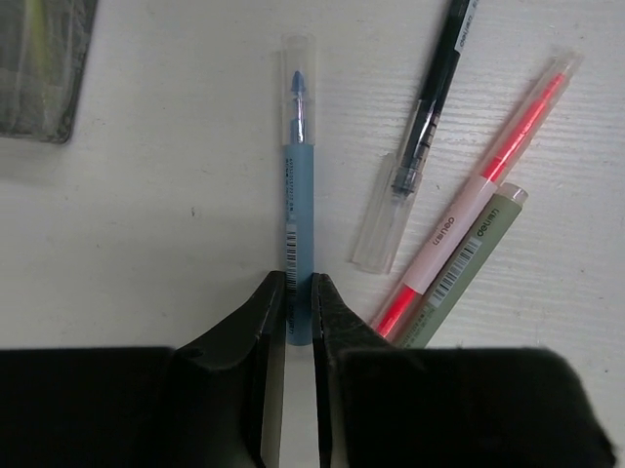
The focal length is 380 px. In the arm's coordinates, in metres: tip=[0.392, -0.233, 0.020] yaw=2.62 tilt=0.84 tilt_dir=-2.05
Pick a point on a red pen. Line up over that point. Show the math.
Red pen: pixel (504, 153)
Spot straight below the gripper: (300, 281)
Offset right in the picture ≈ 0.076 m
Offset up in the picture ≈ 0.047 m
Picture right, in the arm's axes = (cos(yaw), sin(yaw)) = (cos(2.62), sin(2.62)) = (-0.867, 0.498)
Picture up, in the arm's axes = (-sin(yaw), cos(yaw)) = (-0.498, -0.867)
Move = offset right · picture right + offset up · picture up = 0.076 · (-0.867, 0.498) + 0.047 · (-0.498, -0.867) = (-0.089, -0.003) m
New position = tip + move = (0.392, -0.233) + (-0.089, -0.003) = (0.303, -0.236) m
Length of the move = √((-0.089)² + (-0.003)²) = 0.089 m
Lined up before moving (within 0.02 m)? 0.089 ≥ 0.02, so no
